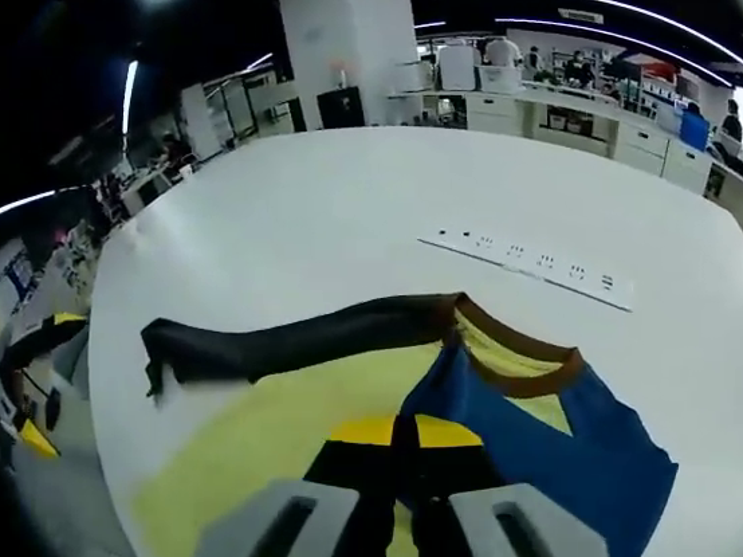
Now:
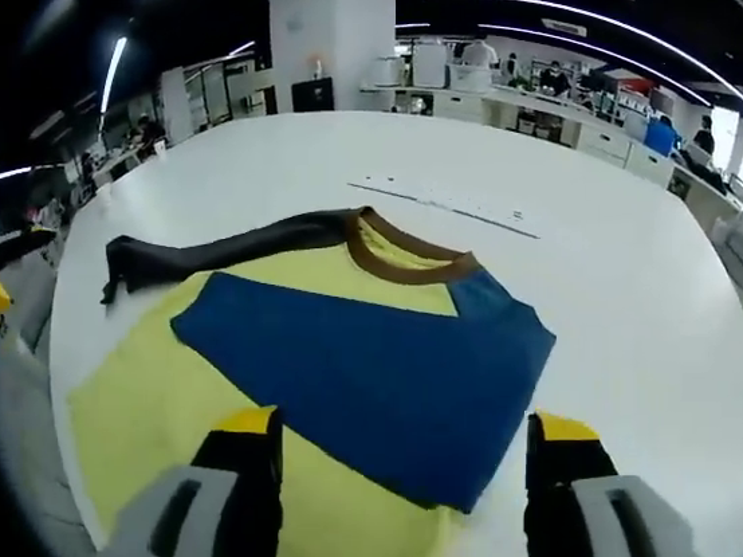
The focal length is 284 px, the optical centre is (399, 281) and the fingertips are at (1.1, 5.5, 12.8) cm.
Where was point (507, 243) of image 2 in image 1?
[600, 321]
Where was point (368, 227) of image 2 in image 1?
[464, 320]
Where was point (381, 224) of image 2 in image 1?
[479, 316]
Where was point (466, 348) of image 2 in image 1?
[588, 473]
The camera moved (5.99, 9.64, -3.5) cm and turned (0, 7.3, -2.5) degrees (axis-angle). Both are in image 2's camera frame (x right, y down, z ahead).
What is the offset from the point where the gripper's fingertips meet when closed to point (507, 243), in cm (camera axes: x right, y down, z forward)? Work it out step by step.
In image 1: (600, 321)
Lens distortion: too large to triangulate
Depth ≈ 30.7 cm
Right of the camera ≈ 12.4 cm
Down from the camera ≈ -4.3 cm
Offset = (right, down, depth) - fingertips = (12.4, -4.3, 30.7) - (1.1, 5.5, 12.8) = (11.3, -9.8, 17.9) cm
Is that point where the fingertips would close? no
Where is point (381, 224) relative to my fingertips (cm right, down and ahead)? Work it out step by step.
In image 1: (479, 316)
Lens distortion: small
Without the rotation = (479, 316) rotated by (0, -7.3, 2.5) degrees = (440, 318)
Shift in y = 318 - 224 = 94 px
Pixels from centre = 318 - 281 = 37 px
Depth = (focal length * move down - pixels from centre * move ahead) / shift = (284 * 9.64 - 37 * (-3.5)) / 94 = (2737.76 - (-129.5)) / 94 = 2867.26 / 94 = 30.5 cm
Right of the camera = (x - centre x) * depth / focal length = (381 - 399) * 30.5 / 284 = -1.9 cm
Down from the camera = (y - centre y) * depth / focal length = (224 - 281) * 30.5 / 284 = -6.1 cm
Offset = (right, down, depth) - fingertips = (-1.9, -6.1, 30.5) - (1.1, 5.5, 12.8) = (-3.0, -11.6, 17.7) cm
Is that point where the fingertips would close? no
